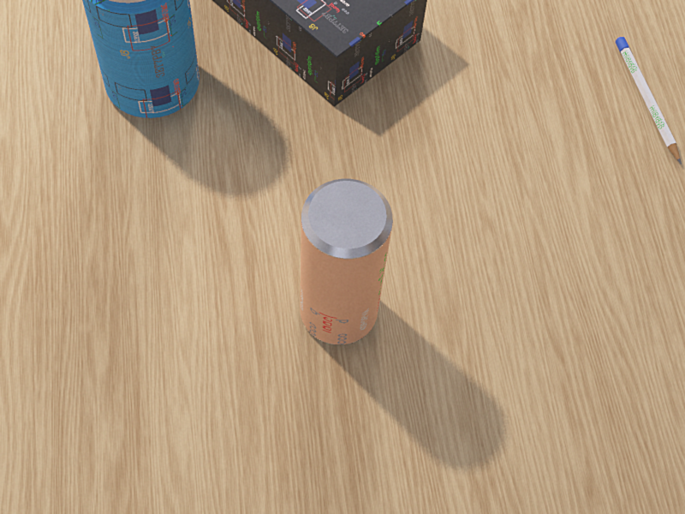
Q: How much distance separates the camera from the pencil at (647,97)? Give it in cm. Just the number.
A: 81.4
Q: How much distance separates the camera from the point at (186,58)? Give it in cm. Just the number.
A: 75.5
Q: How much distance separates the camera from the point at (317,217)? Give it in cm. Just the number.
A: 60.7
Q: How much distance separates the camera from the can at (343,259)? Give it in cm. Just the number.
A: 60.1
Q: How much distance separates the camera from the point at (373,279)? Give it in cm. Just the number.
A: 64.0
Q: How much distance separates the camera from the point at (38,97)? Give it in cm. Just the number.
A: 80.0
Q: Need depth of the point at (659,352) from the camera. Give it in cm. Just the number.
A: 72.3
